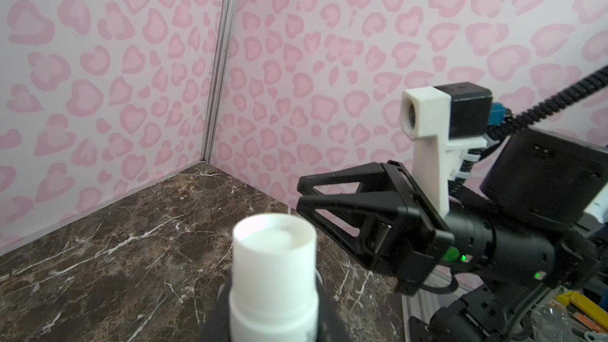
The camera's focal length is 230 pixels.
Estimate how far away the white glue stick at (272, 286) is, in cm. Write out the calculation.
Physical size ≈ 2.2 cm
Edge pixels: (231, 286), (315, 286)
Size in pixels = 315 - 231 = 84 px
Depth = focal length * physical size / size in pixels = 230 * 2.2 / 84 = 6.0 cm
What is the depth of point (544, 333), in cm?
53.4
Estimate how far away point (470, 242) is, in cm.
18.7
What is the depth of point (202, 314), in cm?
41.3
